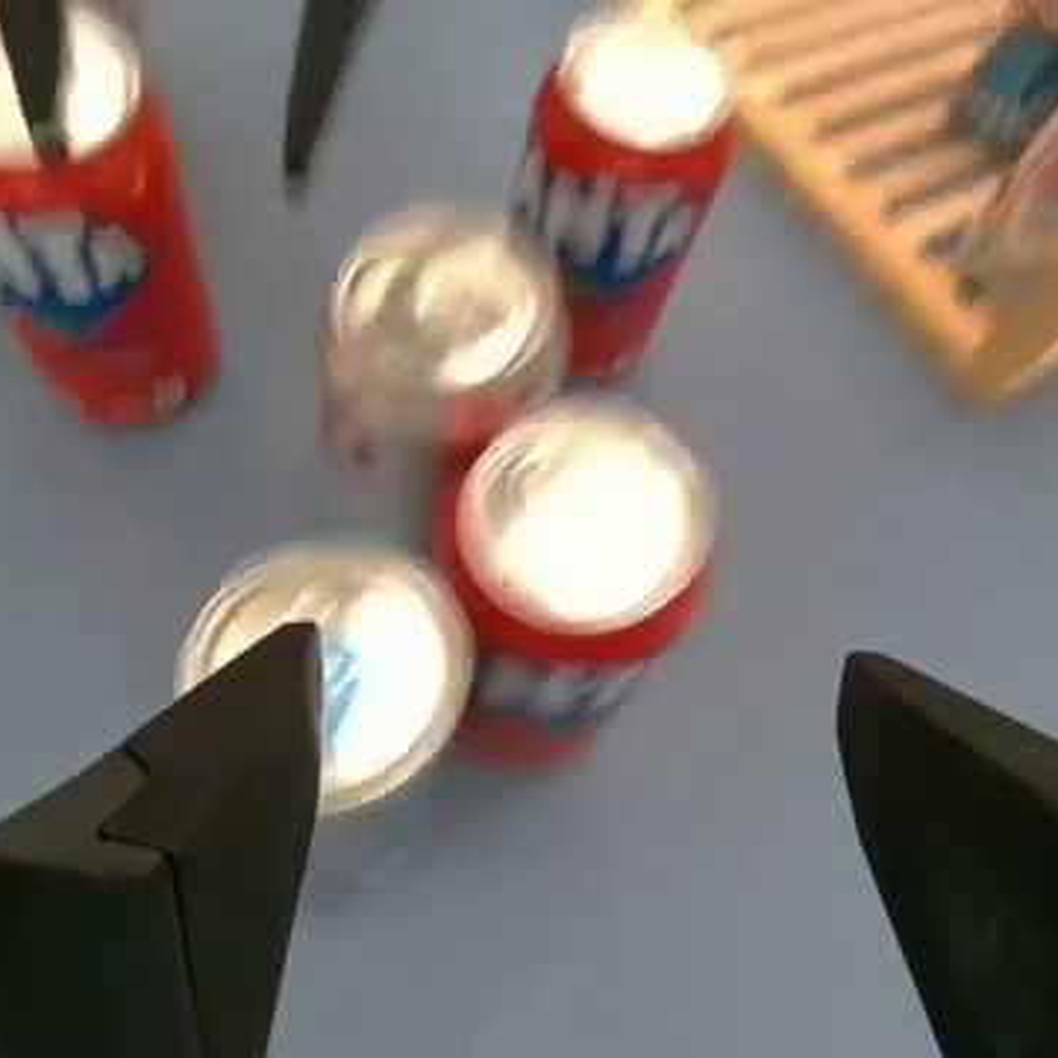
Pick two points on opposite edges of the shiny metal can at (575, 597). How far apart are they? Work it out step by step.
Actual span ≈ 5.5 cm
Edges: (458, 497), (650, 662)
Span in the image = √((650 − 458)² + (662 − 497)²) = 253 px
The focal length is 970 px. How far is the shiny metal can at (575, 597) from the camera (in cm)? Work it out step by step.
Distance = focal length × actual span ÷ span in the image = 970 × 5.5 ÷ 253 = 21.1 cm
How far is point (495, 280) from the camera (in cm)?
23.5
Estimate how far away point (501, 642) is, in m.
0.213
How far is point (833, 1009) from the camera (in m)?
0.283
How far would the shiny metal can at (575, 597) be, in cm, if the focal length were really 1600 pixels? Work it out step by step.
Distance = focal length × actual span ÷ span in the image = 1600 × 5.5 ÷ 253 = 34.8 cm
